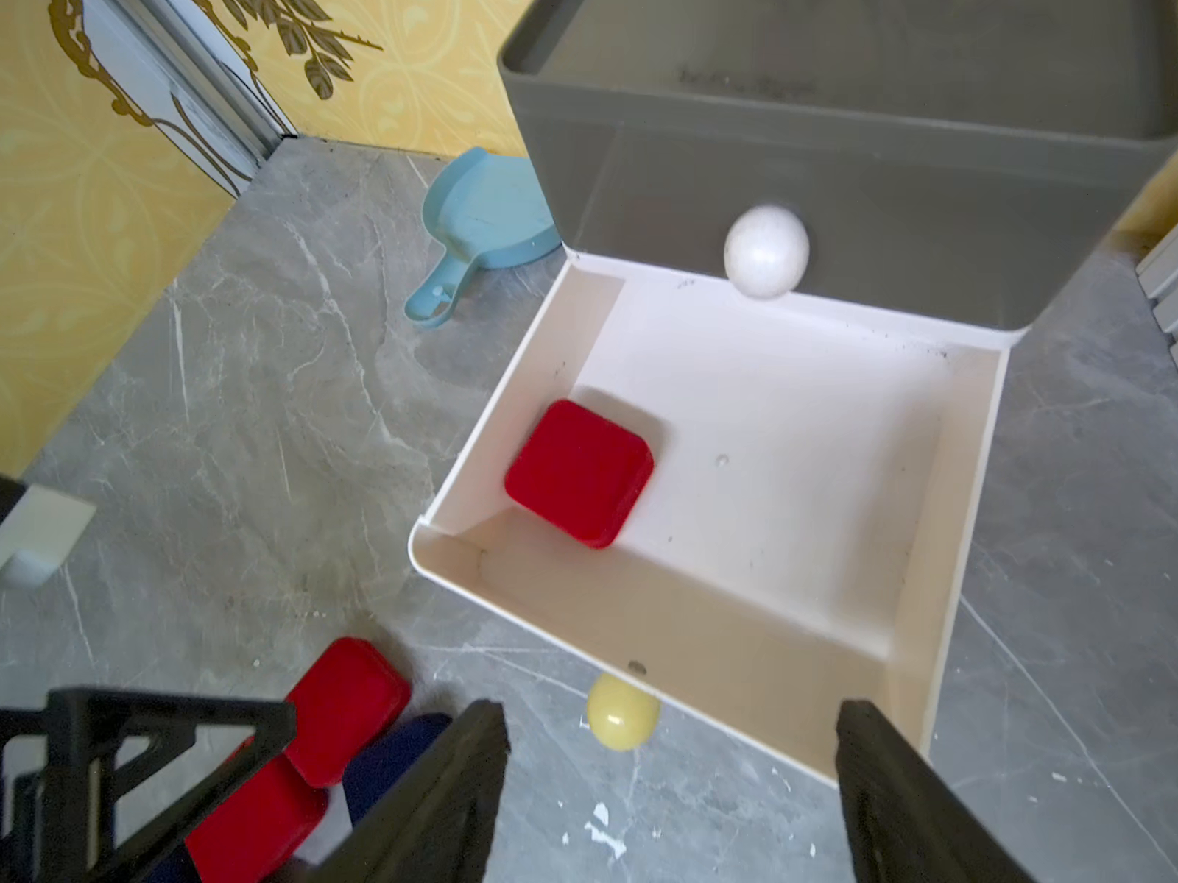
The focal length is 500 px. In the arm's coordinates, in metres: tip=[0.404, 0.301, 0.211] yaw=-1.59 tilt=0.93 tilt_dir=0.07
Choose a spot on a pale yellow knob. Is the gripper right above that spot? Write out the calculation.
Pale yellow knob: at (625, 709)
Spot straight below the gripper: (691, 719)
Gap right in the picture ≈ -0.027 m
Gap up in the picture ≈ 0.002 m
Picture right, in the arm's axes = (cos(yaw), sin(yaw)) = (cos(-1.59), sin(-1.59)) = (-0.019, -1.000)
Picture up, in the arm's axes = (-sin(yaw), cos(yaw)) = (1.000, -0.019)
Move = gap right · picture right + gap up · picture up = -0.027 · (-0.019, -1.000) + 0.002 · (1.000, -0.019) = (0.003, 0.027) m
Goal = tip + move = (0.404, 0.301) + (0.003, 0.027) = (0.407, 0.328) m
Distance to move = √(0.003² + 0.027²) = 0.027 m
Lined up (within 0.02 m)? 0.027 ≥ 0.02, so no
